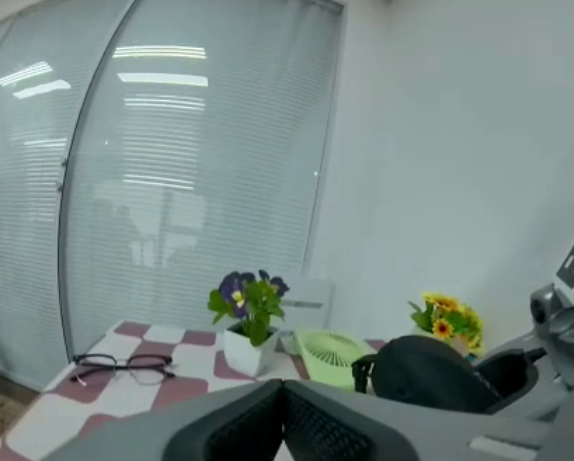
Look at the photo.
sensor-to-point 355,354 distance: 316 millimeters
sensor-to-point 347,340 distance: 357 millimeters
point 197,387 camera range: 212 millimeters
point 468,343 or point 441,170 in front: point 468,343
